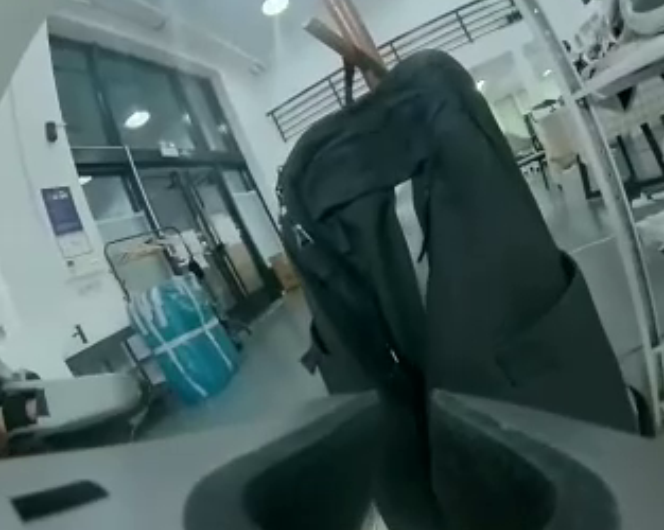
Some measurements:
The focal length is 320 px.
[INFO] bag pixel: (448, 251)
